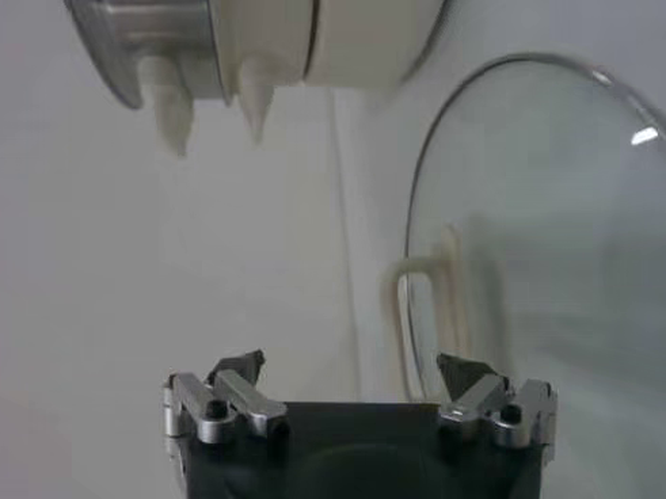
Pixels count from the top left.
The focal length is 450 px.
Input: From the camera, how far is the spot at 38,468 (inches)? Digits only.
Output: 23.4
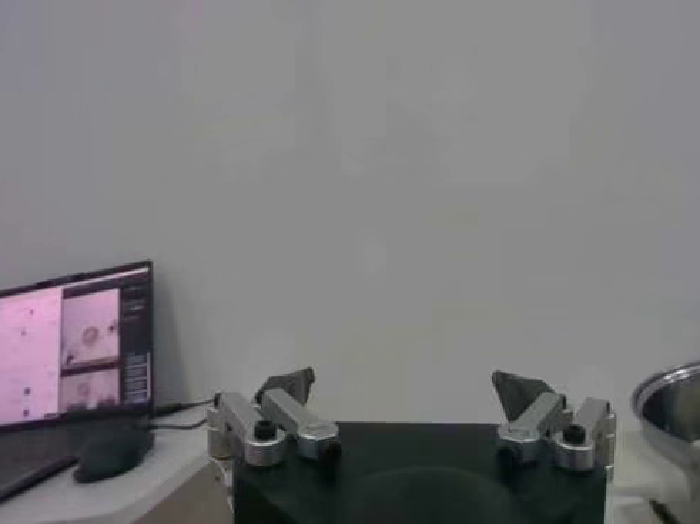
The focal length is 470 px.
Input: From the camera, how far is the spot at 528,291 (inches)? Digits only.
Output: 25.5
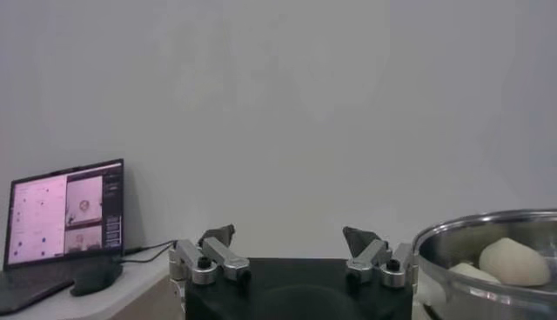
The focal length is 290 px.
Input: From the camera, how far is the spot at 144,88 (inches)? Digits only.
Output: 30.5
